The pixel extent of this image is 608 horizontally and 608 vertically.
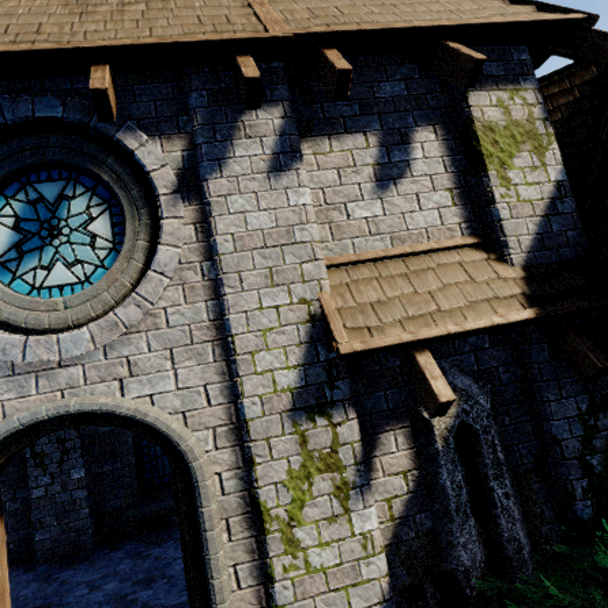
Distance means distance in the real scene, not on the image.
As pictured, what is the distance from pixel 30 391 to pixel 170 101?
2985 mm

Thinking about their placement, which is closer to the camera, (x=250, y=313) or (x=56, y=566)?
(x=250, y=313)

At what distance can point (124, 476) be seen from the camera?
8390 millimetres

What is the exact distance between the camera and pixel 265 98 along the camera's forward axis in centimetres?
426

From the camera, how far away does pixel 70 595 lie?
6533 millimetres

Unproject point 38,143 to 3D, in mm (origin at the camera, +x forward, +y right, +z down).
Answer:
(3915, -2534, -1535)

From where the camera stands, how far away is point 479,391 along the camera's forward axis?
174 inches

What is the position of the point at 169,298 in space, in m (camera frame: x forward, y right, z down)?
(3.89, -1.23, -0.05)

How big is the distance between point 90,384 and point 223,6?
427 cm

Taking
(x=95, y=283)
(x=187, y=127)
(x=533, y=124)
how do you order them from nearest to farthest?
(x=95, y=283) < (x=187, y=127) < (x=533, y=124)

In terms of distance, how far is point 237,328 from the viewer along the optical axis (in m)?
3.88

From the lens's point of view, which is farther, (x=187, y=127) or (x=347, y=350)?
(x=187, y=127)

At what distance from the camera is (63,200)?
404 centimetres

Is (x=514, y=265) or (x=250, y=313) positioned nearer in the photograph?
(x=250, y=313)

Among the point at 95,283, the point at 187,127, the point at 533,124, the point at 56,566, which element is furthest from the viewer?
the point at 56,566

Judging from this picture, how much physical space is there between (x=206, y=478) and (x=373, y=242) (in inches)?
107

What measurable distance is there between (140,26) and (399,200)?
3144 millimetres

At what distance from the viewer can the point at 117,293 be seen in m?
3.88

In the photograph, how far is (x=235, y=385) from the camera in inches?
151

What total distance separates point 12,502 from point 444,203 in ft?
30.4

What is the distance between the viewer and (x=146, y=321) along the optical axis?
3821 millimetres

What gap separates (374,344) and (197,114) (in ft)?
8.97

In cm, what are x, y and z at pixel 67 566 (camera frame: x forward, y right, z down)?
(761, -420, 464)
